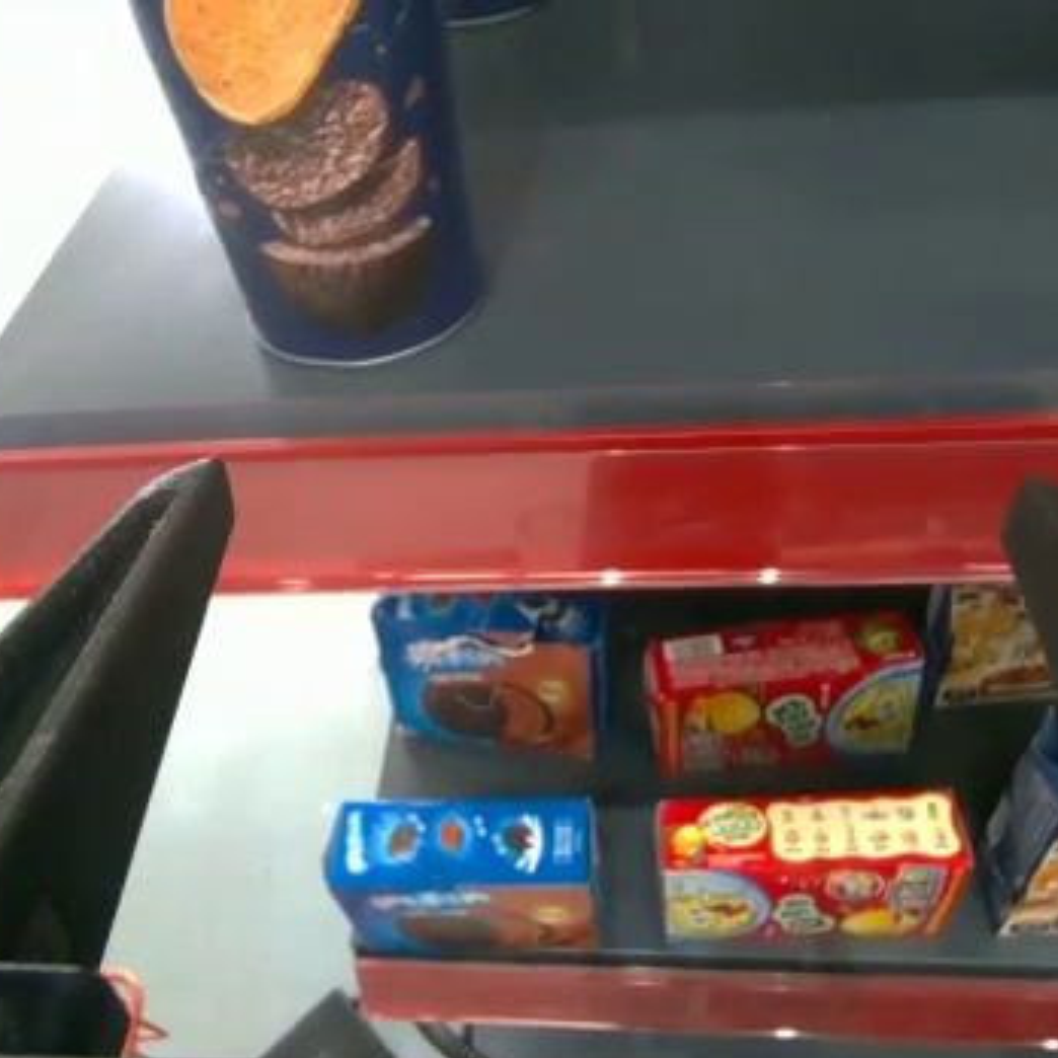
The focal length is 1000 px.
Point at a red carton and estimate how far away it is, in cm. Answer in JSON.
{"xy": [770, 694], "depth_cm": 54.9}
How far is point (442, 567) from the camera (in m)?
0.253
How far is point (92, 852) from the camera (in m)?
0.090
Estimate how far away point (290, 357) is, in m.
0.257
